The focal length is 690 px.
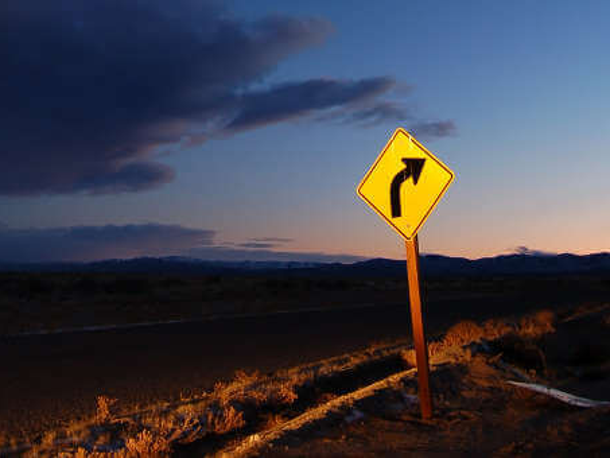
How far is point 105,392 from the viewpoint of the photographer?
406 inches

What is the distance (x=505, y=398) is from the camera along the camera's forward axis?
31.6 ft

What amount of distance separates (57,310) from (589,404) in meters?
24.1

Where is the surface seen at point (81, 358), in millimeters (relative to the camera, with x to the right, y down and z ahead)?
(-4652, 2707, 14136)

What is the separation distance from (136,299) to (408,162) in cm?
3175

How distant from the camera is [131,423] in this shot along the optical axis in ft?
24.2

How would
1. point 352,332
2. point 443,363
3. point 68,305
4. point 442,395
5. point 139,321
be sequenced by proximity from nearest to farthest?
point 442,395 < point 443,363 < point 352,332 < point 139,321 < point 68,305

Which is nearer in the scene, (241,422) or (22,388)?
(241,422)

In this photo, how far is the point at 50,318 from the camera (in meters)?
24.4

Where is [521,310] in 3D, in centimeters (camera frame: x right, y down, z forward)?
(903, 340, 2918)

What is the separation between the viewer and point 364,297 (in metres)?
45.0

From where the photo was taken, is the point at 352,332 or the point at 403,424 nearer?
the point at 403,424

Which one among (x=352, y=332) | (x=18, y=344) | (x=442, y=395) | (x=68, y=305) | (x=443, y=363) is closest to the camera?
(x=442, y=395)

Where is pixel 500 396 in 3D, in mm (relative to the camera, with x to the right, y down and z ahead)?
(2720, 2340, 9745)

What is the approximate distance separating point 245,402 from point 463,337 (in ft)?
27.9

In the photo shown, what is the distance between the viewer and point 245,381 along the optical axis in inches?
410

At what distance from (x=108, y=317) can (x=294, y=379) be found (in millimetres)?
16814

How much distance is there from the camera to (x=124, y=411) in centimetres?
860

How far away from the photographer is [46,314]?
1037 inches

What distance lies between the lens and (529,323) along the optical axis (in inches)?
772

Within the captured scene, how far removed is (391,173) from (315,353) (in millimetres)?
7946

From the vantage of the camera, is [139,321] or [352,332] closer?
[352,332]

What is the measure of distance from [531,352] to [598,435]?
7.43 m
